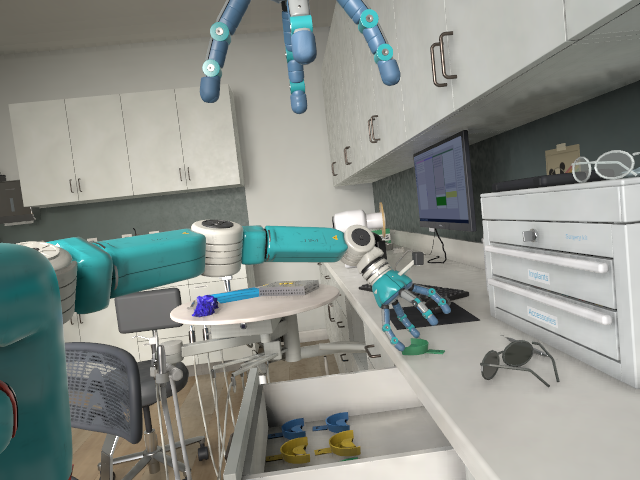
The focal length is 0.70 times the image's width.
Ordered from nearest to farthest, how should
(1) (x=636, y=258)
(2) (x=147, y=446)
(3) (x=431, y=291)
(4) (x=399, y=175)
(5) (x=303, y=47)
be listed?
(5) (x=303, y=47) → (1) (x=636, y=258) → (3) (x=431, y=291) → (2) (x=147, y=446) → (4) (x=399, y=175)

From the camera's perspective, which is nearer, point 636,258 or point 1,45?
point 636,258

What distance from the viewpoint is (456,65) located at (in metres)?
1.02

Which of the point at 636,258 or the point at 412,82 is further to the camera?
the point at 412,82

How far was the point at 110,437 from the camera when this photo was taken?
1.09 m

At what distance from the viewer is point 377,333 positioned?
1120mm

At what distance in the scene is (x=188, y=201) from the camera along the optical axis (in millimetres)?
3900

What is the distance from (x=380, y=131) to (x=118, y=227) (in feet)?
9.29

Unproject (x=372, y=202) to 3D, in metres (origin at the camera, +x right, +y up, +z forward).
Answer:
(0.463, 0.331, 4.009)

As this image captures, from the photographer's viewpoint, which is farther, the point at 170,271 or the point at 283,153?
the point at 283,153

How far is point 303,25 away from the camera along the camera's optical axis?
28.9 centimetres

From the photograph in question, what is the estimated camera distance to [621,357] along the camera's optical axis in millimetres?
667

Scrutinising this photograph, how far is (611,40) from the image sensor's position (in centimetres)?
65.0

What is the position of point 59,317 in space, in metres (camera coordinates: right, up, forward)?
(-0.281, -0.084, 0.490)

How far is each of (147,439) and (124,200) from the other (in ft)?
7.77

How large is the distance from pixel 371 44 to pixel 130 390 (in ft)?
2.64

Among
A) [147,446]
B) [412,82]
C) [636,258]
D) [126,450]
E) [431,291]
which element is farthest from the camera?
[126,450]

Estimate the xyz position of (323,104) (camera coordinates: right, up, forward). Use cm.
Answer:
(3.0, 117.2, 393.2)

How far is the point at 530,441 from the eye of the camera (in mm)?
544

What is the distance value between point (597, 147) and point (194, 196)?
3309 mm

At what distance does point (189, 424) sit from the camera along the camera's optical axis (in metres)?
2.62

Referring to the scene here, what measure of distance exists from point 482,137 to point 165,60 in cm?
311.3

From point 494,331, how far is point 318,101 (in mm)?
3280
